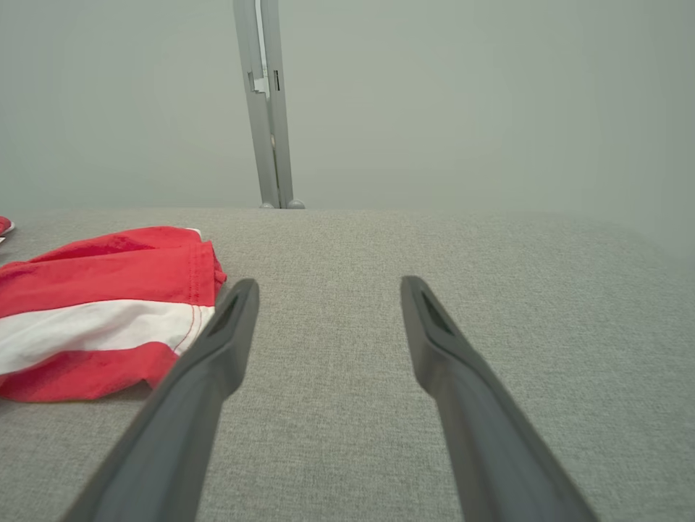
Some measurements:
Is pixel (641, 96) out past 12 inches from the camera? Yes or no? yes
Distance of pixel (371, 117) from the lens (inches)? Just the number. 27.3
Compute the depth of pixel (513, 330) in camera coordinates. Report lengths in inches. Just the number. 10.5
